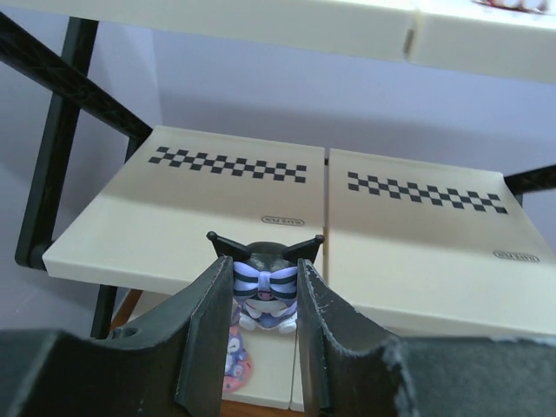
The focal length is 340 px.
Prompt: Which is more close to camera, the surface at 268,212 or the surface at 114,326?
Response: the surface at 268,212

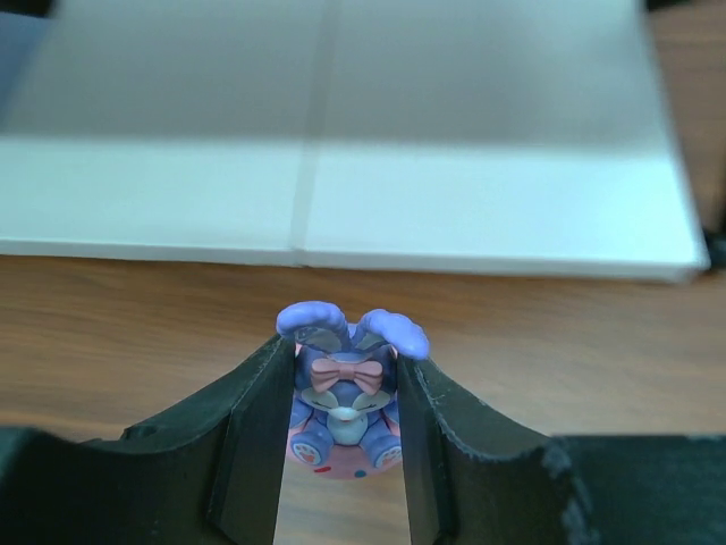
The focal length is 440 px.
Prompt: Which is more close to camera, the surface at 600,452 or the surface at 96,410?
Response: the surface at 600,452

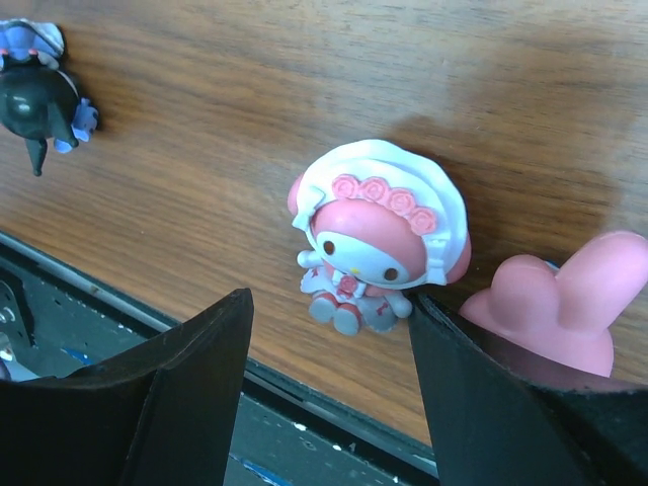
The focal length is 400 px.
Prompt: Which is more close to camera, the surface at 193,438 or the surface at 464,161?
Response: the surface at 193,438

